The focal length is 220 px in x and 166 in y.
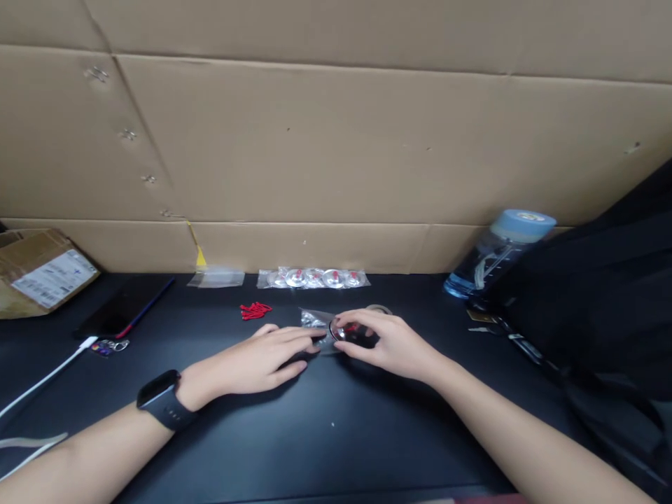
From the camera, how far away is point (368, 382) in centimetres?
33.4

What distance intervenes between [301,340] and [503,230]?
1.297ft

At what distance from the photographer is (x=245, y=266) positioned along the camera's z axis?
48.4 cm

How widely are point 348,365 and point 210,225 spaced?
1.287 feet

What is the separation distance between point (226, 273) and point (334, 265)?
250mm

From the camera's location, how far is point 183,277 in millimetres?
460

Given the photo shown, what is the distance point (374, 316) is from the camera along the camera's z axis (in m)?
0.304

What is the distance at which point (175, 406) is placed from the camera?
21.4 centimetres

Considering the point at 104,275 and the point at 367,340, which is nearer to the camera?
the point at 367,340

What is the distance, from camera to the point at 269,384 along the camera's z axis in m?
0.267

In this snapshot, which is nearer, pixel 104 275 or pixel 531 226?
pixel 531 226

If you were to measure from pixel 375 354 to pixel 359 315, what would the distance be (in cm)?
6.4

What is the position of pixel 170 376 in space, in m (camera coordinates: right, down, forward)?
(-0.187, 0.185, 0.235)

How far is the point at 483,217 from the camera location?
18.16 inches

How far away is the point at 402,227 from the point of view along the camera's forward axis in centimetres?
45.8

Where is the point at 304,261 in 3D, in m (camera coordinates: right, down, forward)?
(-0.074, 0.030, 0.495)

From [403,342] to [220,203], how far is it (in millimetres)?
396

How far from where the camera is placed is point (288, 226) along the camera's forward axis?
1.377ft

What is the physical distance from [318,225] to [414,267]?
27.8 cm

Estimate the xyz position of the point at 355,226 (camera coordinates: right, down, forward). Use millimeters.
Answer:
(37, -68, 440)
